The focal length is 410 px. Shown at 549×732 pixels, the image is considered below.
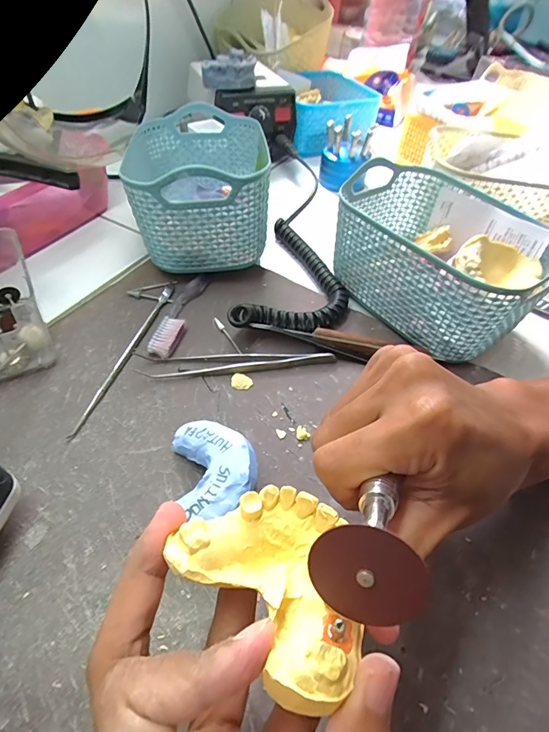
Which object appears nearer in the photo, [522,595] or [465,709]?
[465,709]

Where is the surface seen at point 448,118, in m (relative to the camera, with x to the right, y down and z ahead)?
(0.201, -0.286, 0.470)

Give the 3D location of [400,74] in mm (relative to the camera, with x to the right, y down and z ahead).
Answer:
(199, -460, 642)

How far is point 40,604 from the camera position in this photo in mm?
200

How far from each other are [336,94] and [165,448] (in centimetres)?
61.1

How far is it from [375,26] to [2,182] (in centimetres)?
62.4

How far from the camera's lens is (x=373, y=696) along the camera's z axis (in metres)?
0.11

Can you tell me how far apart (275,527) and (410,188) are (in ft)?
1.12

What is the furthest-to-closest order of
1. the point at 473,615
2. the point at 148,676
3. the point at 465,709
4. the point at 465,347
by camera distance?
the point at 465,347
the point at 473,615
the point at 465,709
the point at 148,676

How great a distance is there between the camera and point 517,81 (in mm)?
576

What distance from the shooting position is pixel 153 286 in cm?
35.5

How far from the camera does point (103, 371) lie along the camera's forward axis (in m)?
0.29

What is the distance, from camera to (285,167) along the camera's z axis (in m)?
0.53

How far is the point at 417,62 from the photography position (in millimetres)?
862

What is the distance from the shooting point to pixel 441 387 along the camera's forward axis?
0.16 meters

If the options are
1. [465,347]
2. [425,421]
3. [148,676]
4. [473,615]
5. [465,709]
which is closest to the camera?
[148,676]

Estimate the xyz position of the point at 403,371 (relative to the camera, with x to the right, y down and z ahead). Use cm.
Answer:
(5.3, 0.2, 16.8)

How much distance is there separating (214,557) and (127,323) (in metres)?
0.23

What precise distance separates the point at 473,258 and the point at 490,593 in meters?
0.23

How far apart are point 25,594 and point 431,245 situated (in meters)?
0.36

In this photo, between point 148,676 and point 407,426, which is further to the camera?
point 407,426

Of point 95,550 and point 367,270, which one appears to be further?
point 367,270

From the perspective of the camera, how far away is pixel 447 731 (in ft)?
0.59
